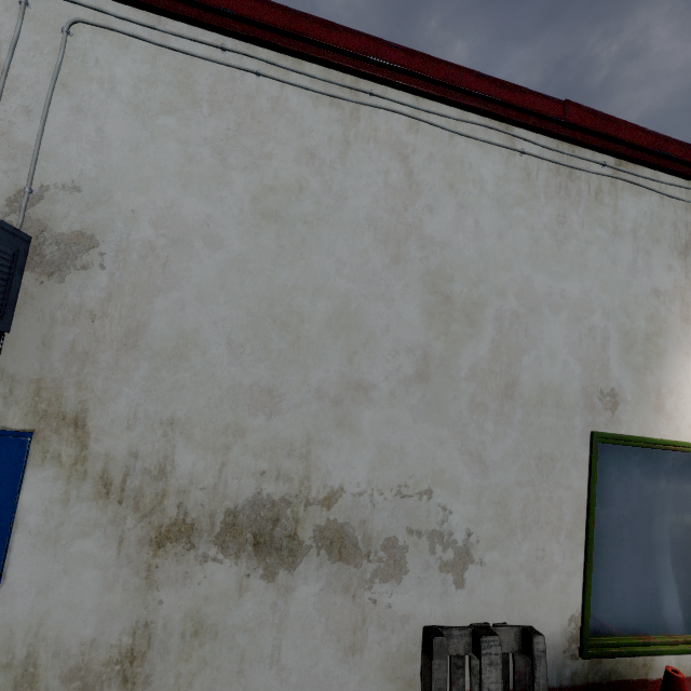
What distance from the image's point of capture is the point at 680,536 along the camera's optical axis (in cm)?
279

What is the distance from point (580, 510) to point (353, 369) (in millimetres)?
2004

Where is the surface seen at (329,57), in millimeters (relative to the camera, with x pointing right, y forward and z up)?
(-106, 2340, 1949)

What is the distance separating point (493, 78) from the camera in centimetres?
258

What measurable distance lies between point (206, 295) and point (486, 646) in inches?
110

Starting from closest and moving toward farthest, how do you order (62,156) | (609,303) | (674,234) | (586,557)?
1. (62,156)
2. (586,557)
3. (609,303)
4. (674,234)

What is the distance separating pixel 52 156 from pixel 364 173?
6.11ft

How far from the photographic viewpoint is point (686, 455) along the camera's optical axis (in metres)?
2.87

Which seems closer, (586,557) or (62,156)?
(62,156)

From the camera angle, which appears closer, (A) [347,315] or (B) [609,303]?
(A) [347,315]

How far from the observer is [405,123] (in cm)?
249

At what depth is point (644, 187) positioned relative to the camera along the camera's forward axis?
2912 millimetres

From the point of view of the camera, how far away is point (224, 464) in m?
2.05

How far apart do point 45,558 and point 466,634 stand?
2.52 metres

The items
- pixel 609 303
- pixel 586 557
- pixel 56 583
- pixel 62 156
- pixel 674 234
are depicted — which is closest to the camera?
pixel 56 583

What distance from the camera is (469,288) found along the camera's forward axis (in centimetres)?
249

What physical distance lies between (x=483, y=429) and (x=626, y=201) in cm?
229

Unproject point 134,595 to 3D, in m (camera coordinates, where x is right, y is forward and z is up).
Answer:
(-1.16, 1.90, -1.38)

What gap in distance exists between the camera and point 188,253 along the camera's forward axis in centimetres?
210

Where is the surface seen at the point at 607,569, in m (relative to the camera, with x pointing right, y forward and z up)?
(1.99, 2.62, -1.70)

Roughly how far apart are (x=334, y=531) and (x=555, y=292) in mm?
2355

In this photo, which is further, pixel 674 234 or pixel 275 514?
pixel 674 234

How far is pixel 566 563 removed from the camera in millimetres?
2490
